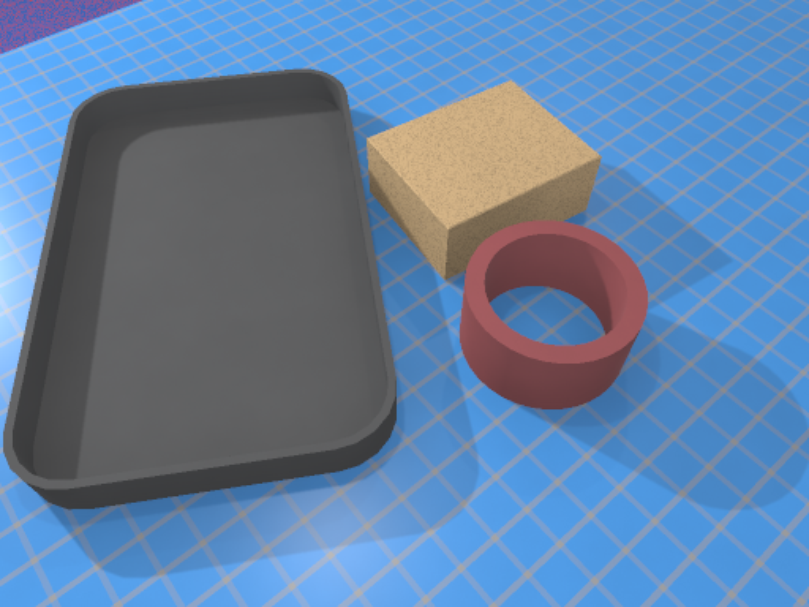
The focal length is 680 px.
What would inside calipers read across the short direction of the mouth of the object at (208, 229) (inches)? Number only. 7.4
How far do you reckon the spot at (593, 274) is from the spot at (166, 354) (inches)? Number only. 9.9
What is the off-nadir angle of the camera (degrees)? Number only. 37
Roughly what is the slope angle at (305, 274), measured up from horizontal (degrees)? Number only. 0
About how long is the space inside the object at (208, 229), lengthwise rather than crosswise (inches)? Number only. 12.0
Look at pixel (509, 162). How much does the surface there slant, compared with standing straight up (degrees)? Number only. 90
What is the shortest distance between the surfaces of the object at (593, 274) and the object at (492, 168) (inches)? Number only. 0.6
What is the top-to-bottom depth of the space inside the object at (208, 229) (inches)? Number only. 0.9
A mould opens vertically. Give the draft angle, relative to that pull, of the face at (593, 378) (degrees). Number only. 0
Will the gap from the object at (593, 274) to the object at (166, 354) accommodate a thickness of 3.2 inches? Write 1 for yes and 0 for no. 0
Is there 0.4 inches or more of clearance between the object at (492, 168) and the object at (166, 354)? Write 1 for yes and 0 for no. 0
